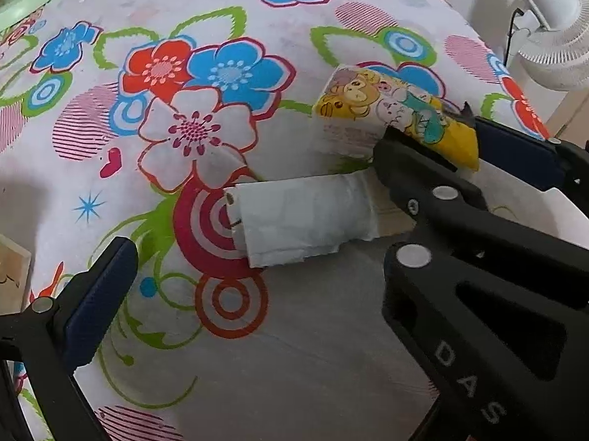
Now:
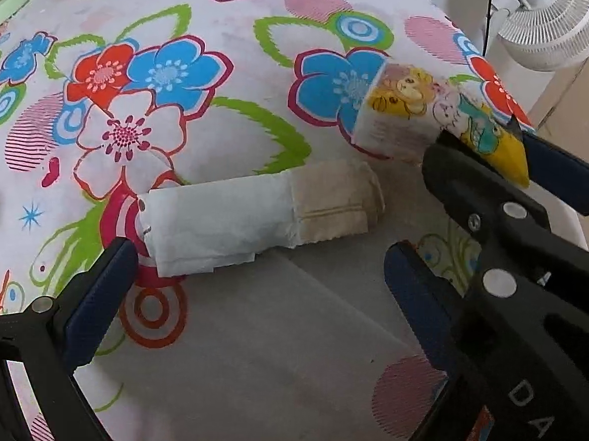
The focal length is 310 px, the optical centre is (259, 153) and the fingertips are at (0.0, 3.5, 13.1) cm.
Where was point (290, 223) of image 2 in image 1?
[367, 218]
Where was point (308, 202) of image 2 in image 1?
[381, 200]
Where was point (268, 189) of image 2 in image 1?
[345, 187]
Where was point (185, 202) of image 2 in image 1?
[272, 197]
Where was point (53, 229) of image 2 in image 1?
[117, 221]
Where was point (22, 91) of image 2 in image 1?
[68, 79]
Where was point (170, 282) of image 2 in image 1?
[251, 273]
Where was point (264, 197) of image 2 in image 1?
[342, 194]
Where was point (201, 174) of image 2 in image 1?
[275, 171]
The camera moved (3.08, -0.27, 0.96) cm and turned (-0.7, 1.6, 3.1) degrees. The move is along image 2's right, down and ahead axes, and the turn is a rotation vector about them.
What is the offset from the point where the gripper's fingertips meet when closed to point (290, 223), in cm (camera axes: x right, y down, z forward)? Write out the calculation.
In image 1: (367, 218)
Lens distortion: too large to triangulate
Depth ≈ 11.0 cm
Right of the camera = (x − centre x) × depth / focal length = (290 − 259) × 11.0 / 310 = 1.1 cm
Down from the camera = (y − centre y) × depth / focal length = (223 − 153) × 11.0 / 310 = 2.5 cm
From the fingertips = (right, down, depth) − fingertips = (1.1, 2.5, 11.0) − (0.0, 3.5, 13.1) = (1.1, -1.0, -2.1) cm
Between the fingers? maybe
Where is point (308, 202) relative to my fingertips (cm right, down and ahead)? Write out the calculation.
In image 1: (381, 200)
Lens distortion: too large to triangulate
Depth ≈ 11.2 cm
Right of the camera = (x − centre x) × depth / focal length = (308 − 259) × 11.2 / 310 = 1.8 cm
Down from the camera = (y − centre y) × depth / focal length = (202 − 153) × 11.2 / 310 = 1.8 cm
From the fingertips = (right, down, depth) − fingertips = (1.8, 1.8, 11.2) − (0.0, 3.5, 13.1) = (1.8, -1.7, -1.9) cm
Between the fingers? no
